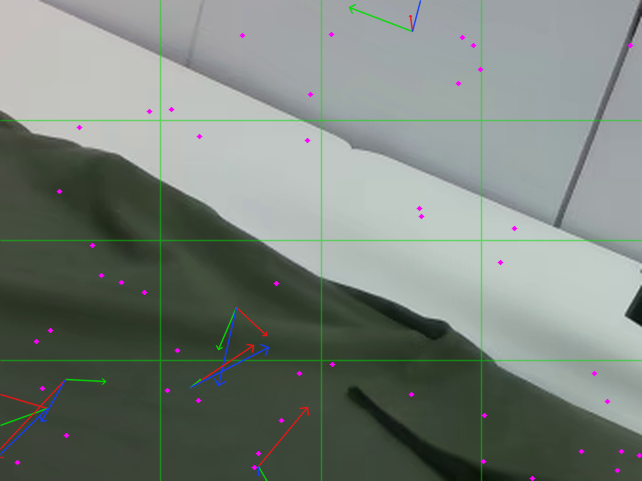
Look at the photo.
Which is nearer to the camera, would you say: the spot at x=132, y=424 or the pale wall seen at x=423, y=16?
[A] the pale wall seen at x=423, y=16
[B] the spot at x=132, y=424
B
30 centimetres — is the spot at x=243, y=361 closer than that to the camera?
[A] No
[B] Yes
A
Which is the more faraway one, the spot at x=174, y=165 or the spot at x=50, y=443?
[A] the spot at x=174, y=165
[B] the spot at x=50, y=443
A
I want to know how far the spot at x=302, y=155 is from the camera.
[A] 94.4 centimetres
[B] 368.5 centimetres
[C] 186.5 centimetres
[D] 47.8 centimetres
A
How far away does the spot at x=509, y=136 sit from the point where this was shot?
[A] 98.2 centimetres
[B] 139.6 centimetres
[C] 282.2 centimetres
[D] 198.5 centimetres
A
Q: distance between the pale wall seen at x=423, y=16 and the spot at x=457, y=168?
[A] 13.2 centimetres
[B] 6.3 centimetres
A
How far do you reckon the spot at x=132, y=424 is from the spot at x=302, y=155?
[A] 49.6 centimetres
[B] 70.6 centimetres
A
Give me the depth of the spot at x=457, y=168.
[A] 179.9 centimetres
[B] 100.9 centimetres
B
